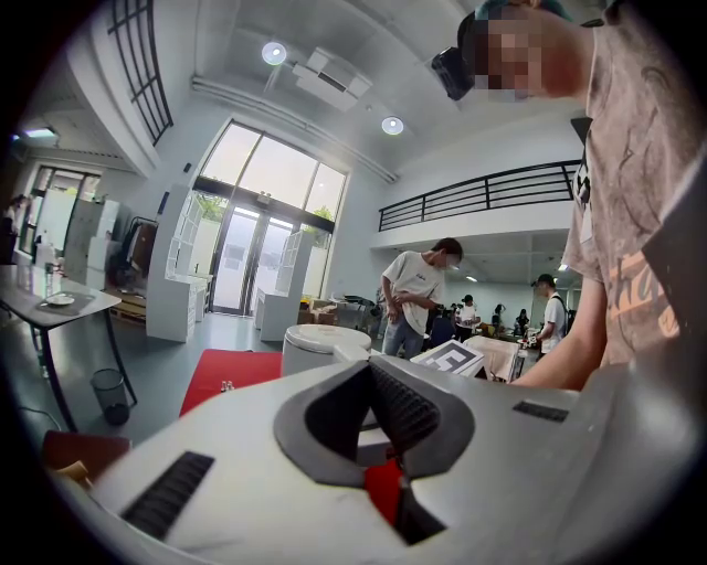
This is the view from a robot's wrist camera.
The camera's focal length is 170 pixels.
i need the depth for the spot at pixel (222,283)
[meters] 2.95
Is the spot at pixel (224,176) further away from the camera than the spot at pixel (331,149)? no
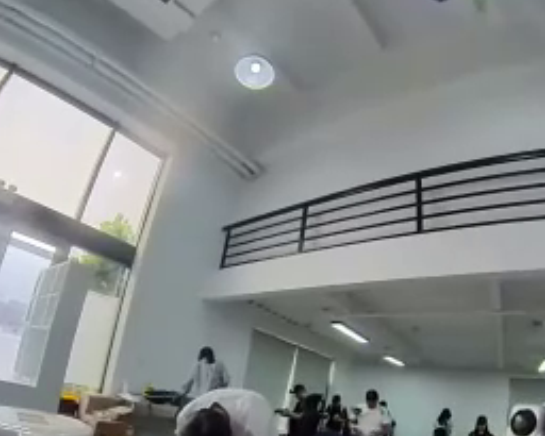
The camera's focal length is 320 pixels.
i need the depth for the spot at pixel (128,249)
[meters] 4.16
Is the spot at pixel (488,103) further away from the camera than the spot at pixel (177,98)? no
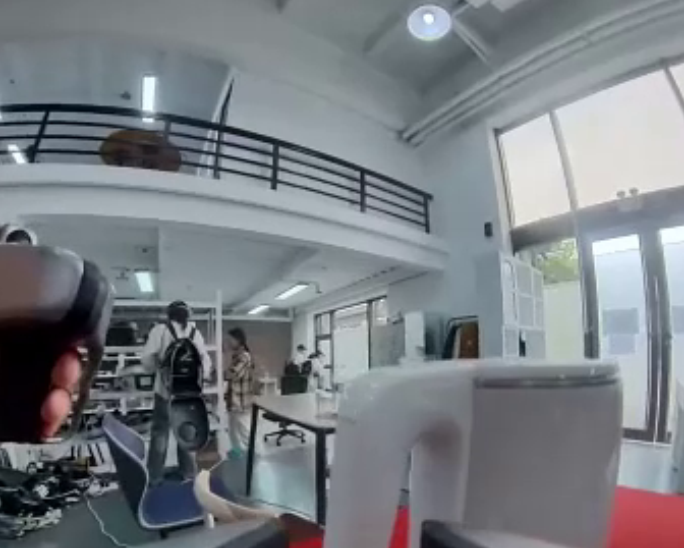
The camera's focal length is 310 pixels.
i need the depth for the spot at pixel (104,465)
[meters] 2.06
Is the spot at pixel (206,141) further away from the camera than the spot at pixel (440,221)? no
